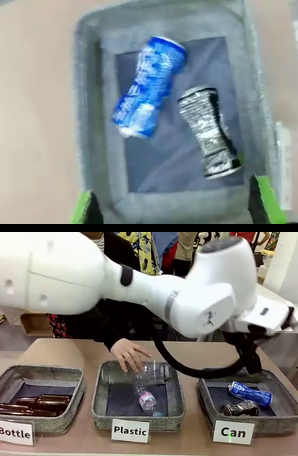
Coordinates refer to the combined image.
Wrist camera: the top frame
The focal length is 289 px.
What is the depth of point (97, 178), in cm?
36.3
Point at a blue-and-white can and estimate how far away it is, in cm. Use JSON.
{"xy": [147, 87], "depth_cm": 35.8}
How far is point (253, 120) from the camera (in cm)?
36.1
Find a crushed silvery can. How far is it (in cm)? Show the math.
Position in the image: (209, 132)
Edge pixels: (194, 88), (223, 176)
Span in pixels = sqrt((223 - 194)**2 + (176 - 88)**2) = 93 px
True span ~ 11.0 cm
Distance = focal length * true span / span in pixels = 289 * 11.0 / 93 = 34.2 cm
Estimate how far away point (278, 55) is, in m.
0.373
